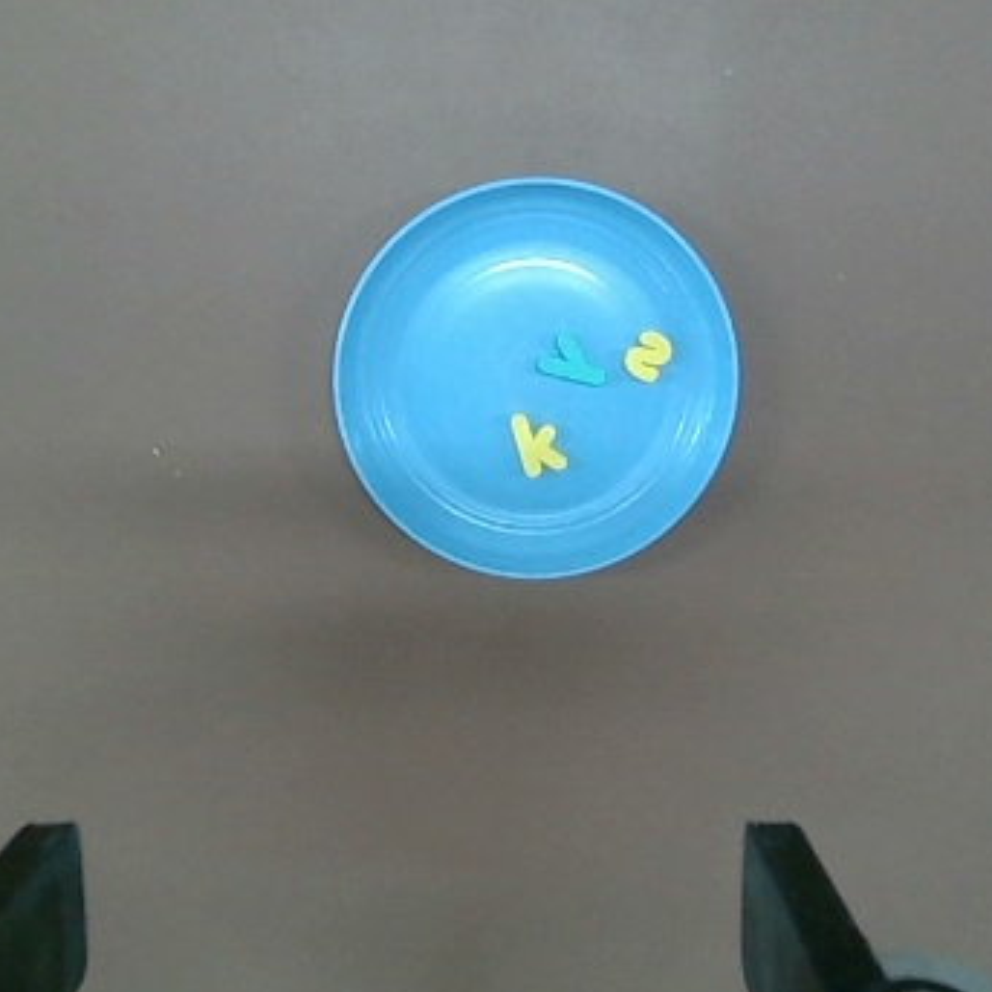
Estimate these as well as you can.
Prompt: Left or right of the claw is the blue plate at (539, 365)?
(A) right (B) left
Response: (A) right

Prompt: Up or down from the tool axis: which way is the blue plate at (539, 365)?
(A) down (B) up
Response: (B) up

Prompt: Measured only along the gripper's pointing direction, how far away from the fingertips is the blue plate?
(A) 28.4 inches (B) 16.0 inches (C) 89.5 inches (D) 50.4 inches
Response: (B) 16.0 inches

